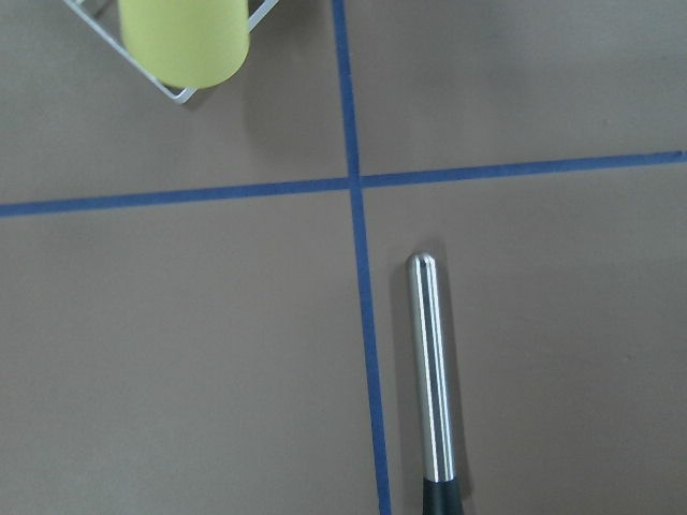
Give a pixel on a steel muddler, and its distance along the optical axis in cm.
<433, 365>, 38 cm
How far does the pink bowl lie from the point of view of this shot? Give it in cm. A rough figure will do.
No pink bowl in view.
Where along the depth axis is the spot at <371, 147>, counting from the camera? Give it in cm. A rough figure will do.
39
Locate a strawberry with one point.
Strawberry not visible.
